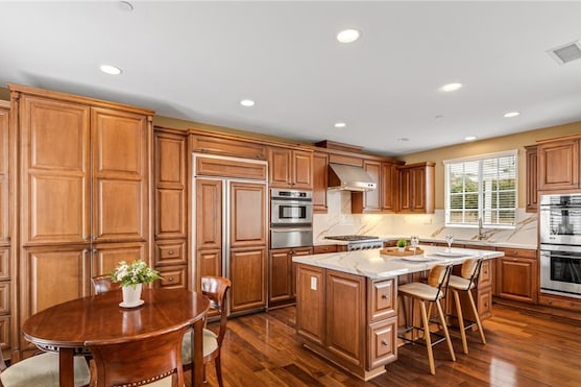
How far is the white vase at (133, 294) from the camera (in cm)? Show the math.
Endpoints: (132, 284), (132, 307)
True size ≈ 14.9 cm
Size in the image = 307 − 284 = 23 px
Focal length ≈ 310 px
Distance from the camera = focal length × true size ÷ size in the image = 310 × 14.9 ÷ 23 = 200.8 cm
